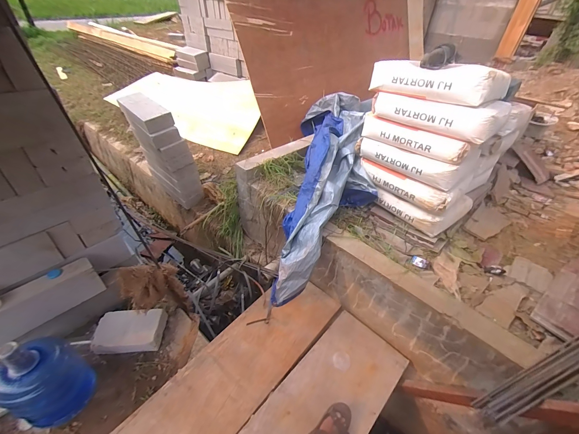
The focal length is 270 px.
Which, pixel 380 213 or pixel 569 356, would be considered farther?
pixel 380 213

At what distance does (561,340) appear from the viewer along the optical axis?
3.368 ft

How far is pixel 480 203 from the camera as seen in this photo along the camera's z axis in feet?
5.29

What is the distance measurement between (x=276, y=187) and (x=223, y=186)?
736mm

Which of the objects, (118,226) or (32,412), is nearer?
(32,412)

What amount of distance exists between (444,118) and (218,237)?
164.6cm

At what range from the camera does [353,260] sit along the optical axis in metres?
1.35

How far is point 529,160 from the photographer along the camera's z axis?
1.86 m

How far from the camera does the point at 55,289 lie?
117.7 centimetres

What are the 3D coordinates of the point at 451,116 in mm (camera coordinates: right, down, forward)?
(682, -421, 1118)

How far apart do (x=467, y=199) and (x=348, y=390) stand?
1.15 metres

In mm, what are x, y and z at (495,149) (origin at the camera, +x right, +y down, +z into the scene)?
(1043, -344, 1350)

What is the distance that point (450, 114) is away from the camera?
1118 mm

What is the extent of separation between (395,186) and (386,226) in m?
0.25

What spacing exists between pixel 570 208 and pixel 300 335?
182.7 centimetres

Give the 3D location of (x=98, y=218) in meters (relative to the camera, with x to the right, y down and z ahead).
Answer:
(-0.994, 0.009, 1.383)

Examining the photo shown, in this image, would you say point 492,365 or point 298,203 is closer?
point 492,365

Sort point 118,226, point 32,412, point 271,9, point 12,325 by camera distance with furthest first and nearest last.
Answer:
point 271,9 → point 118,226 → point 12,325 → point 32,412

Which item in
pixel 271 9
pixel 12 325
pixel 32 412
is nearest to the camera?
pixel 32 412

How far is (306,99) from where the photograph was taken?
2.33 m

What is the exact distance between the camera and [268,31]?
1.89 m

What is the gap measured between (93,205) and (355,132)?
148.6cm

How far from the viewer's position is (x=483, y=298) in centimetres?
117.5
